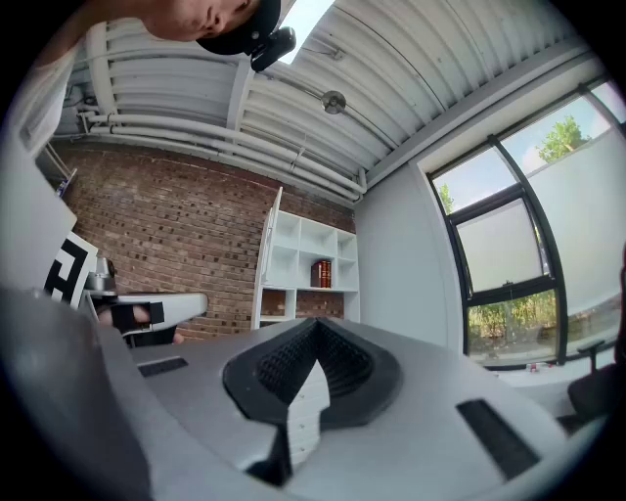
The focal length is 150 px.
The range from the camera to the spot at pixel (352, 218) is 2.24 metres.
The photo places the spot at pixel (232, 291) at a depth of 1.16 metres.
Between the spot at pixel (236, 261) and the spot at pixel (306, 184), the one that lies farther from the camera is the spot at pixel (306, 184).
